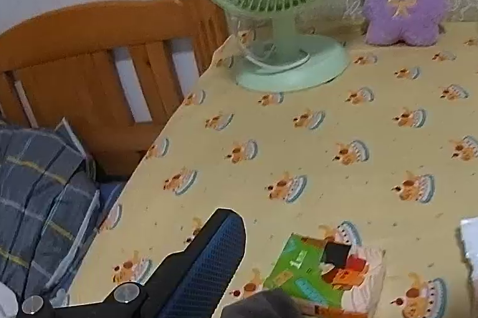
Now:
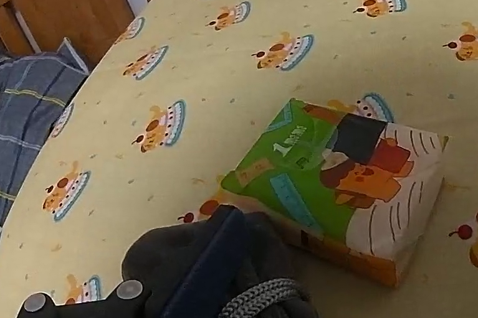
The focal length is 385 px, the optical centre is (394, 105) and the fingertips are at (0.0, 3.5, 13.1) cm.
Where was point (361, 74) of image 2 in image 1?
[339, 208]
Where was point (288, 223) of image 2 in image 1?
[307, 302]
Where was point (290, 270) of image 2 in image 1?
out of view
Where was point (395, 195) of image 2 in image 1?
[362, 283]
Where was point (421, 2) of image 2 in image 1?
[378, 154]
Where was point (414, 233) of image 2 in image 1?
[373, 301]
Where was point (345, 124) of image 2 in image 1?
[328, 247]
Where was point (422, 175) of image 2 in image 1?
[374, 272]
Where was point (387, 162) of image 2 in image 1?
[355, 266]
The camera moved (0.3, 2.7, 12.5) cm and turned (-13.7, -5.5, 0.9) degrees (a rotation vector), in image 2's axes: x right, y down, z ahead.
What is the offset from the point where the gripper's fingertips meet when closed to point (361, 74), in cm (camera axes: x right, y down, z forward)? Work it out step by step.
In image 1: (339, 208)
Lens distortion: too large to triangulate
Depth ≈ 20.4 cm
Right of the camera = (x − centre x) × depth ÷ focal length = (361 − 394) × 20.4 ÷ 385 = -1.7 cm
Down from the camera = (y − centre y) × depth ÷ focal length = (74 − 105) × 20.4 ÷ 385 = -1.6 cm
From the fingertips = (right, down, depth) − fingertips = (-1.7, -1.6, 20.4) − (0.0, 3.5, 13.1) = (-1.7, -5.1, 7.3) cm
Would the fingertips close on that exact spot? no
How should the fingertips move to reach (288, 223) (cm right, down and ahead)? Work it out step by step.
In image 1: (307, 302)
Lens distortion: too large to triangulate
Depth ≈ 11.9 cm
Right of the camera ≈ -3.5 cm
Down from the camera ≈ 3.9 cm
From the fingertips = (right, down, depth) − fingertips = (-3.5, 3.9, 11.9) − (0.0, 3.5, 13.1) = (-3.5, 0.4, -1.2) cm
Would the fingertips close on that exact spot? maybe
